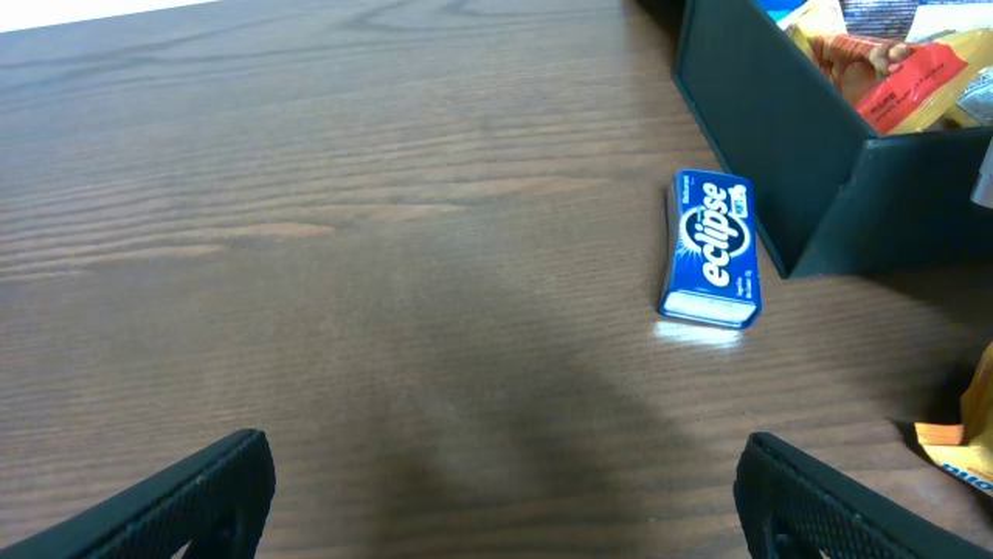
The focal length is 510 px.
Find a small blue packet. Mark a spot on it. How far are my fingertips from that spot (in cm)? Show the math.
Where the fingertips would meet: at (495, 458), depth ≈ 9.5 cm
Small blue packet: at (711, 289), depth ≈ 21.0 cm
Forward = object depth - fingertip depth = 21.0 - 9.5 = 11.5 cm
Right of the fingertips ≈ 8.9 cm
Down from the fingertips ≈ -3.0 cm
Straight-line distance = √(forward² + right² + down²) = √(11.5² + 8.9² + (-3.0)²) = 14.8 cm
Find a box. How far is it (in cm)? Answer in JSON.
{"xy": [866, 210], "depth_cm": 20.1}
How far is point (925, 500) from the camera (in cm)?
17.6
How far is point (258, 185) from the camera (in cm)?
30.7
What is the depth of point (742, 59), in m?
0.255
